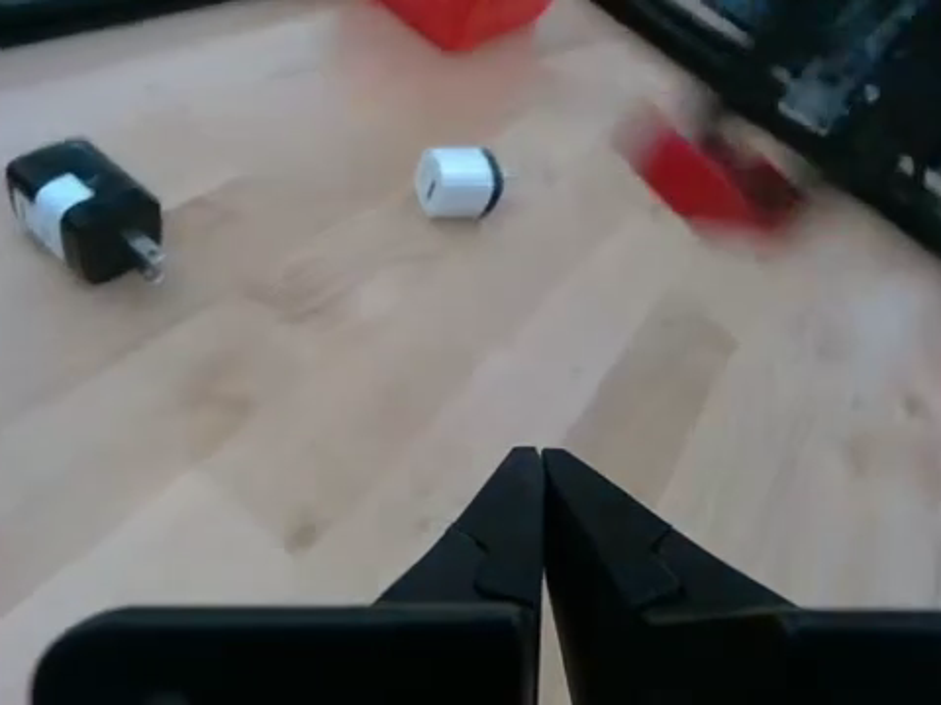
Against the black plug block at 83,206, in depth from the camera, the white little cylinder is farther.
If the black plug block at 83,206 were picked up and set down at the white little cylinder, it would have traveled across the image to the right.
